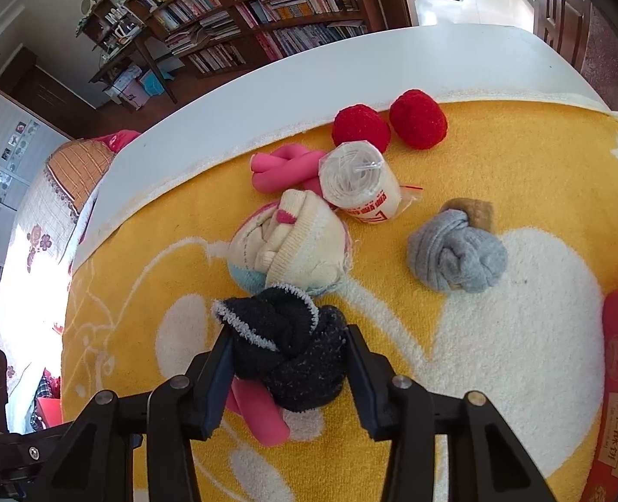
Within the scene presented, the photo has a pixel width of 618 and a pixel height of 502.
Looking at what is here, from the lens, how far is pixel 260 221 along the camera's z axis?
14.4 centimetres

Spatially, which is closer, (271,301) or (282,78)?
(271,301)

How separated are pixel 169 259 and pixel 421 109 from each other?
0.753 ft

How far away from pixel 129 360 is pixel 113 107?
4.507 meters

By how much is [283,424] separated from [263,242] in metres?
0.090

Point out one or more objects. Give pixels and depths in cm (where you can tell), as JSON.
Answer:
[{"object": "bookshelves", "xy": [278, 11]}, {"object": "black sock", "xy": [291, 349], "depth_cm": 10.5}]

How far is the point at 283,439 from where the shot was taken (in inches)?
4.14

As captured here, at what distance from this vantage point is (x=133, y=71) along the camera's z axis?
1.903 m

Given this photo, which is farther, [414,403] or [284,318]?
[284,318]

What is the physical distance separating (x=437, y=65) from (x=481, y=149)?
12.6 centimetres

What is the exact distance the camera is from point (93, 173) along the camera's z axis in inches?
33.92

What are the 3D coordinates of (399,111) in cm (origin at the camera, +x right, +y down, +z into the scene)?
(6.0, -9.0, 14.8)

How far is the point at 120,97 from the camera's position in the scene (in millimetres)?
1975

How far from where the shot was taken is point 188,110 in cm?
33.3

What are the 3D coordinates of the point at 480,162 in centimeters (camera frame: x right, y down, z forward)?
(11.7, -6.1, 14.5)

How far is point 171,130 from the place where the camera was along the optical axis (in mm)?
327

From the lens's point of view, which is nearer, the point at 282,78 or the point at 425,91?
the point at 425,91

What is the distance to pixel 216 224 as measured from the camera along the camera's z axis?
20.5cm
